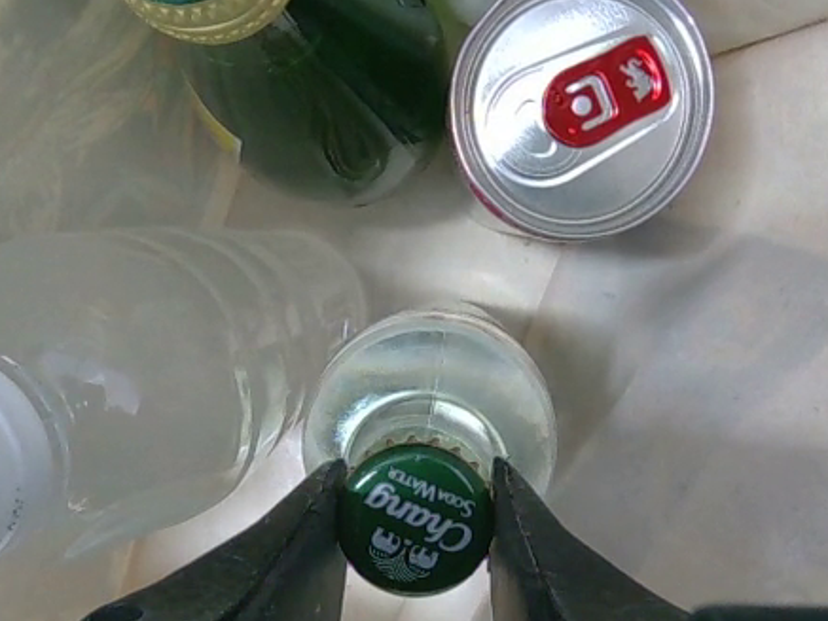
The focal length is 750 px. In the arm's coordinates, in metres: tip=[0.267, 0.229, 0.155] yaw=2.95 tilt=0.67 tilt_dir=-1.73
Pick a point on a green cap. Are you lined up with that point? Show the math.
Green cap: pixel (415, 515)
Spot straight below the gripper: (418, 481)
Error right in the picture ≈ 0.002 m
Error up in the picture ≈ 0.002 m
Picture right, in the arm's axes = (cos(yaw), sin(yaw)) = (cos(2.95), sin(2.95)) = (-0.982, 0.190)
Picture up, in the arm's axes = (-sin(yaw), cos(yaw)) = (-0.190, -0.982)
Move = error right · picture right + error up · picture up = 0.002 · (-0.982, 0.190) + 0.002 · (-0.190, -0.982) = (-0.002, -0.002) m
Target = tip + move = (0.267, 0.229) + (-0.002, -0.002) = (0.265, 0.227) m
Length of the move = √((-0.002)² + (-0.002)²) = 0.003 m
Lined up (within 0.02 m)? 0.003 < 0.02, so yes
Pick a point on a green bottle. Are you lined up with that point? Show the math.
Green bottle: pixel (313, 52)
Spot straight below the gripper: (418, 481)
Error right in the picture ≈ -0.019 m
Error up in the picture ≈ 0.082 m
Picture right, in the arm's axes = (cos(yaw), sin(yaw)) = (cos(2.95), sin(2.95)) = (-0.982, 0.190)
Picture up, in the arm's axes = (-sin(yaw), cos(yaw)) = (-0.190, -0.982)
Move = error right · picture right + error up · picture up = -0.019 · (-0.982, 0.190) + 0.082 · (-0.190, -0.982) = (0.003, -0.084) m
Target = tip + move = (0.267, 0.229) + (0.003, -0.084) = (0.270, 0.145) m
Length of the move = √(0.003² + (-0.084)²) = 0.084 m
Lined up (within 0.02 m)? 0.084 ≥ 0.02, so no
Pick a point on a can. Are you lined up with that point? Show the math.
Can: pixel (584, 72)
Spot straight below the gripper: (418, 481)
Error right in the picture ≈ 0.031 m
Error up in the picture ≈ 0.079 m
Picture right, in the arm's axes = (cos(yaw), sin(yaw)) = (cos(2.95), sin(2.95)) = (-0.982, 0.190)
Picture up, in the arm's axes = (-sin(yaw), cos(yaw)) = (-0.190, -0.982)
Move = error right · picture right + error up · picture up = 0.031 · (-0.982, 0.190) + 0.079 · (-0.190, -0.982) = (-0.045, -0.072) m
Target = tip + move = (0.267, 0.229) + (-0.045, -0.072) = (0.222, 0.157) m
Length of the move = √((-0.045)² + (-0.072)²) = 0.085 m
Lined up (within 0.02 m)? 0.085 ≥ 0.02, so no
